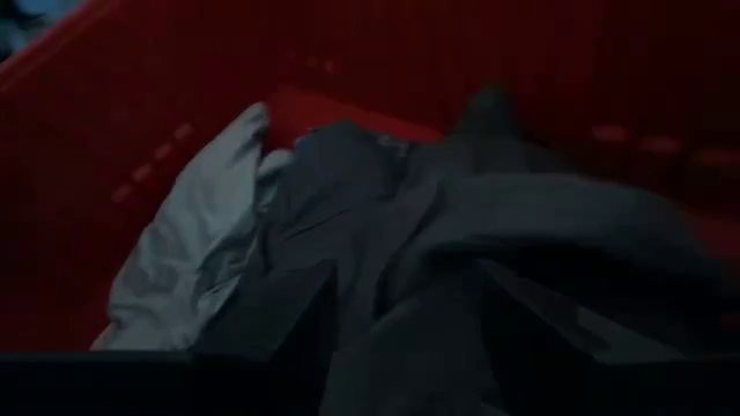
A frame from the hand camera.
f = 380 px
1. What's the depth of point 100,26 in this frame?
Around 33.2 cm.
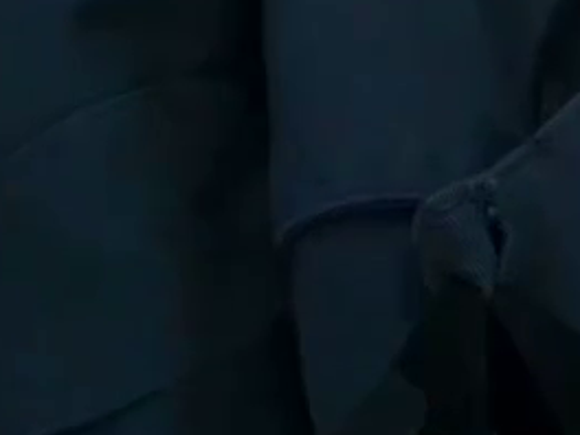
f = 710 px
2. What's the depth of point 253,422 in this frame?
Around 21.5 cm.
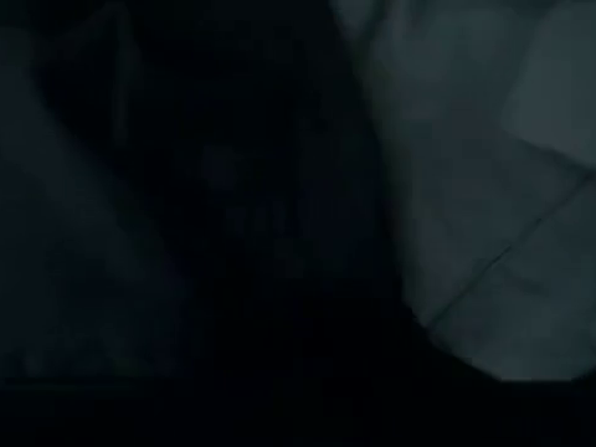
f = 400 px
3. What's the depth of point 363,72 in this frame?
Around 19.9 cm.
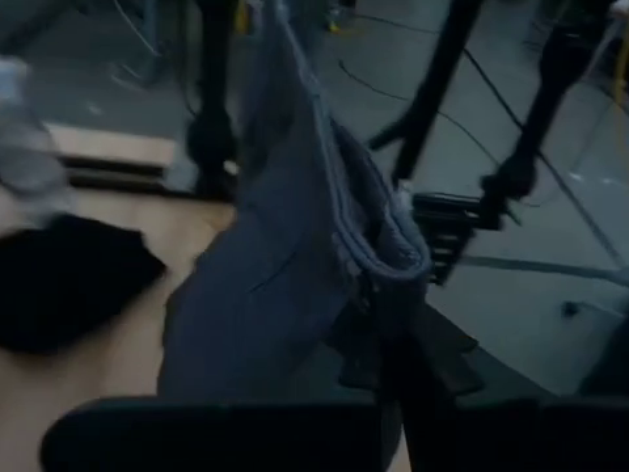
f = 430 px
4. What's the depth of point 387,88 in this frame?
Around 324.7 cm.
